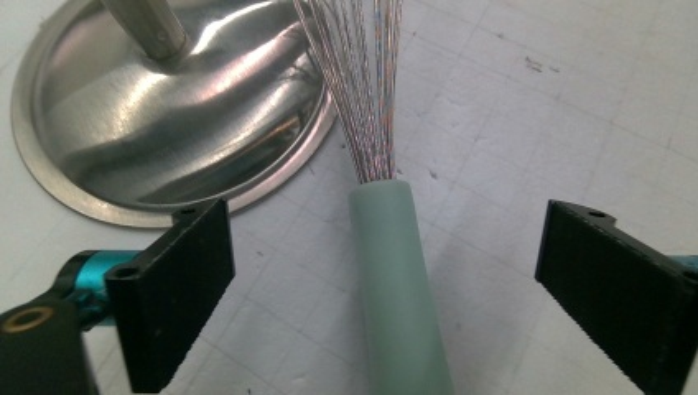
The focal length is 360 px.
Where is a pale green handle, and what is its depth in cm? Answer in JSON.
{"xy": [409, 364], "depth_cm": 9.9}
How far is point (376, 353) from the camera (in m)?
0.106
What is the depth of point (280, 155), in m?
0.146
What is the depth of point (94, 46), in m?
0.159
